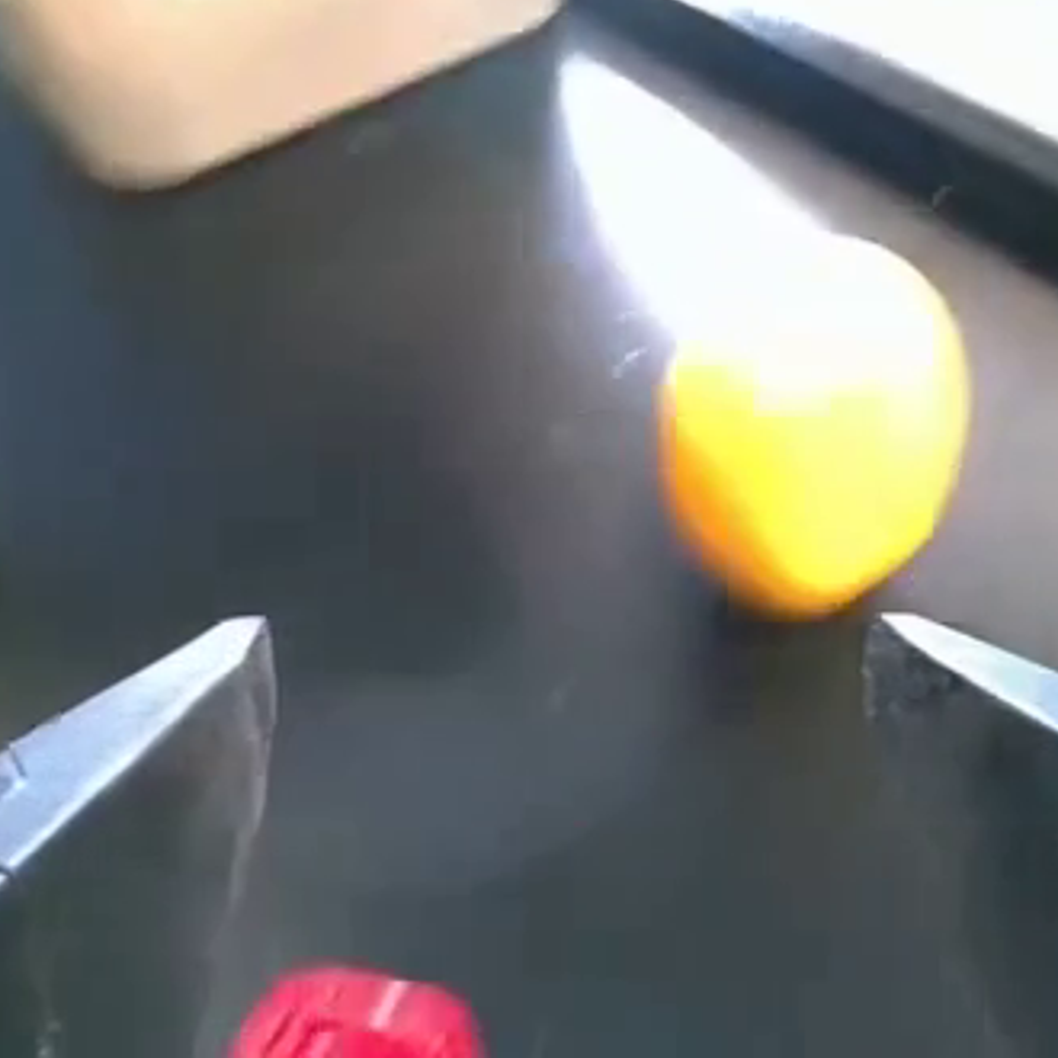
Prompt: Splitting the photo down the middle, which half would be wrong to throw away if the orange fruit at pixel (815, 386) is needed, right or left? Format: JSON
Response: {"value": "right"}

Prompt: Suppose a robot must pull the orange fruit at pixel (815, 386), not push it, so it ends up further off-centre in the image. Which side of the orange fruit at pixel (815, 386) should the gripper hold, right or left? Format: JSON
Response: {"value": "right"}

